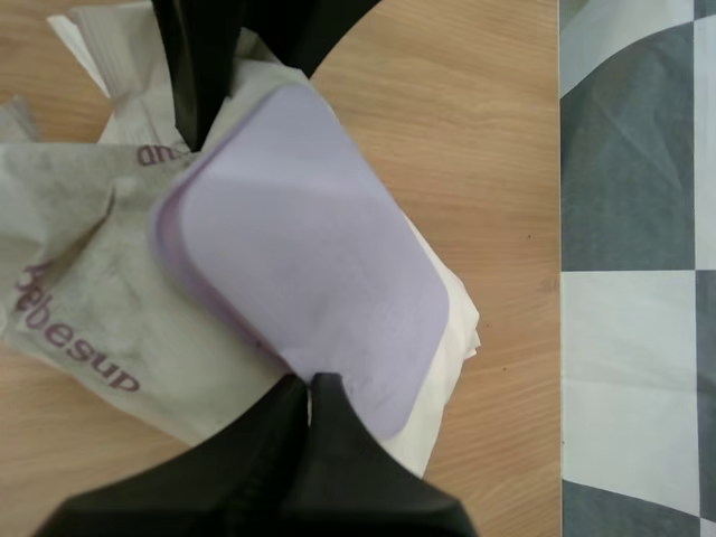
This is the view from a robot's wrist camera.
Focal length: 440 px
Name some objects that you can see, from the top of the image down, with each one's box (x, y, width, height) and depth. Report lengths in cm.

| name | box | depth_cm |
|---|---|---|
| checkered cloth | [560, 0, 156, 537] | 29.1 |
| white paper bag | [0, 60, 479, 414] | 11.6 |
| lavender plastic lid | [151, 85, 298, 354] | 11.5 |

